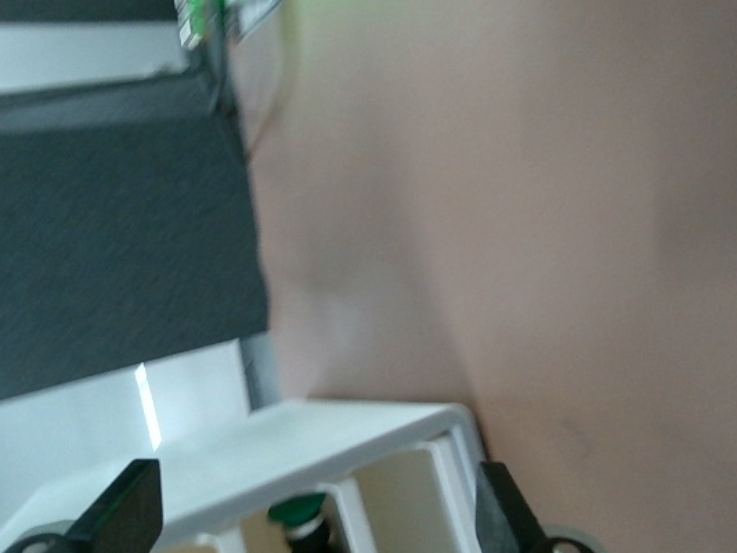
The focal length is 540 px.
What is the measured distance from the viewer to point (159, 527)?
0.148 m

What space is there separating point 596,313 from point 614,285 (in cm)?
1.6

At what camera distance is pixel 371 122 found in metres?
0.371

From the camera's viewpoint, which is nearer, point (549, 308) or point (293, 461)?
point (549, 308)

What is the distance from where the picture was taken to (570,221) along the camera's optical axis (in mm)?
235

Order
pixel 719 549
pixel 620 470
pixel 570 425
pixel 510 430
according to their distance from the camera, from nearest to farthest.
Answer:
pixel 719 549 → pixel 620 470 → pixel 570 425 → pixel 510 430

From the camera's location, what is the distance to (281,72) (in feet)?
1.636

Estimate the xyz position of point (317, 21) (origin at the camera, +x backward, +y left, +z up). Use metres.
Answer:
(-0.413, 0.039, 0.196)

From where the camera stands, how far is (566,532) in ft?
0.910

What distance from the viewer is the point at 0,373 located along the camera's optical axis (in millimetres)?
2251

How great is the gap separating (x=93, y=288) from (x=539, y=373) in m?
2.499

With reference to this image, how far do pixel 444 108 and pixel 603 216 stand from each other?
0.378ft

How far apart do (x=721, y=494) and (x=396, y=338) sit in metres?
0.236

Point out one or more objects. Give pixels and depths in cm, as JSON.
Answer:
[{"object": "drawer fronts", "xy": [322, 469], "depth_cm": 27.9}, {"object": "green-capped button", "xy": [296, 512], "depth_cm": 32.2}]

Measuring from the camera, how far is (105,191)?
7.774 ft

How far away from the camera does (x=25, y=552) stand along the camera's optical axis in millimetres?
99

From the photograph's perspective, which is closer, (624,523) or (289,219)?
(624,523)

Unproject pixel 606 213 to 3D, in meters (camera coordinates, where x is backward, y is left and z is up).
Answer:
(-0.218, -0.096, 0.025)
